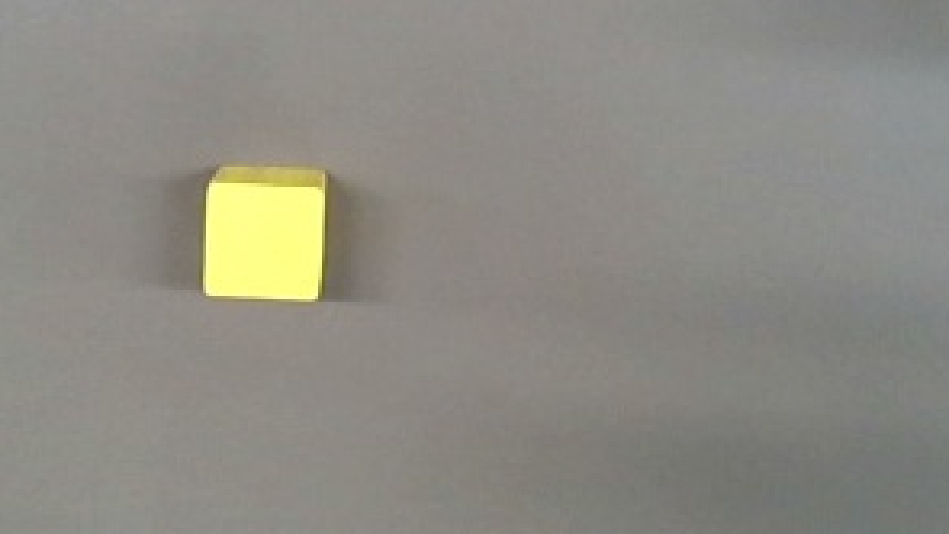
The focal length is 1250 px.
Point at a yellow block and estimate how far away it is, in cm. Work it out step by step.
Location: (268, 210)
Edge pixels: (208, 230), (324, 236)
Span in pixels = √((324 − 208)² + (236 − 230)²) = 116 px
Real span ≈ 4.9 cm
Distance from the camera = focal length × real span / span in pixels = 1250 × 4.9 / 116 = 52.8 cm
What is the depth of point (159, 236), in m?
0.581
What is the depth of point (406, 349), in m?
0.582
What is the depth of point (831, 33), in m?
0.555
